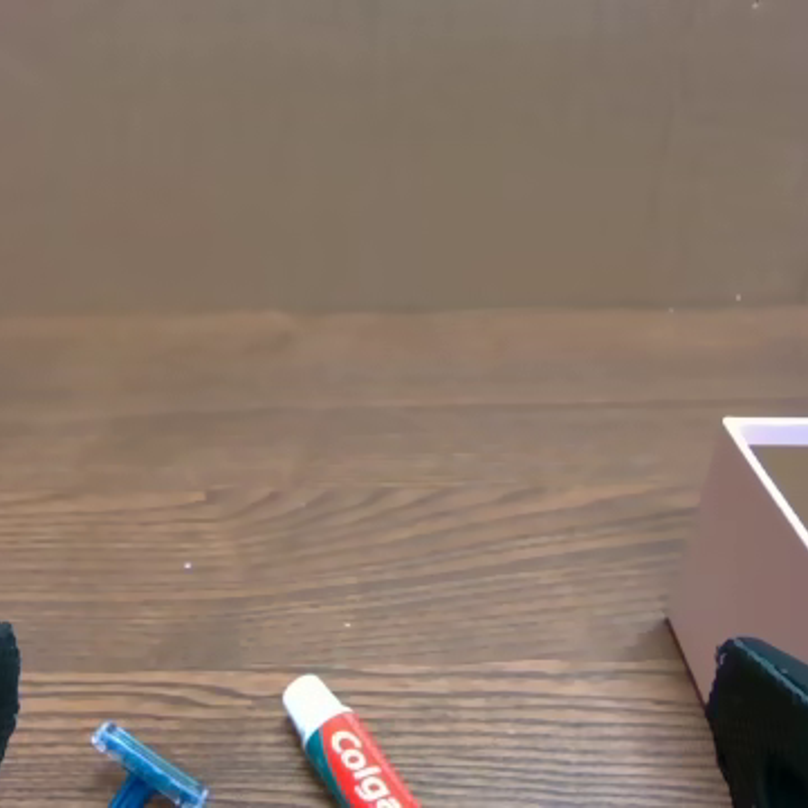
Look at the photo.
Along the tool axis, the red-and-teal toothpaste tube at (346, 759) sits beyond the tool tip by 92 millimetres.
Measured sideways from the fingers, the position of the red-and-teal toothpaste tube at (346, 759) is 4 millimetres left.
According to the wrist camera, the red-and-teal toothpaste tube at (346, 759) sits relative to the claw's center line at 137 millimetres down.
